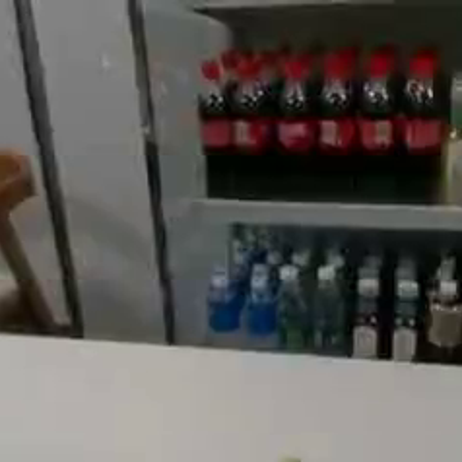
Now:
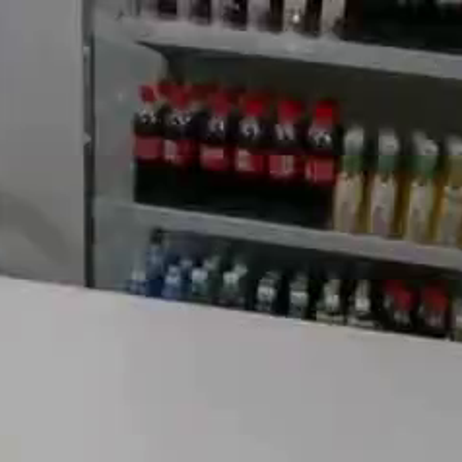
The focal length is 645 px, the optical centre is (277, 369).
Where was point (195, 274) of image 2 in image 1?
[284, 273]
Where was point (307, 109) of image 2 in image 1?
[400, 62]
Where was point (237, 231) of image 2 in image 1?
[329, 219]
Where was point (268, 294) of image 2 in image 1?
[371, 287]
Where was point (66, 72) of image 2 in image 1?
[126, 60]
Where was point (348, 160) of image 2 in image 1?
[458, 116]
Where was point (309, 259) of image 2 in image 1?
[417, 240]
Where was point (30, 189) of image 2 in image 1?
[102, 192]
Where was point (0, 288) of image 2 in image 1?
[35, 356]
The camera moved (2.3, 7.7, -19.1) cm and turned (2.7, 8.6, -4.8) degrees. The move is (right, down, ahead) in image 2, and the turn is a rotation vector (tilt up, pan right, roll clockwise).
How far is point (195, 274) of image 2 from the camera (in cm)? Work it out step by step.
Match in image 1: (284, 273)
Lens distortion: small
With the camera's turn undone = (284, 273) rotated by (-2.7, -8.6, 4.8) degrees = (194, 300)
Shift in y = 300 − 274 = 26 px
Pixels from centre = 300 − 369 = -69 px
Depth = (focal length × move down − pixels from centre × move ahead) / shift = (645 × 7.7 − (-69) × (-19.1)) / 26 = (4966.5 − 1317.9) / 26 = 3648.6 / 26 = 140.3 cm
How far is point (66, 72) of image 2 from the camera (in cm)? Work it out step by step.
Match in image 1: (126, 60)
Lens distortion: small
With the camera's turn undone = (126, 60) rotated by (-2.7, -8.6, 4.8) degrees = (50, 68)
Shift in x = 50 − 66 = -16 px
Pixels from centre = 50 − 277 = -227 px
Depth = (focal length × move right − pixels from centre × move ahead) / shift = (645 × 2.3 − (-227) × (-19.1)) / (-16) = (1483.5 − 4335.7) / (-16) = -2852.2 / (-16) = 178.3 cm
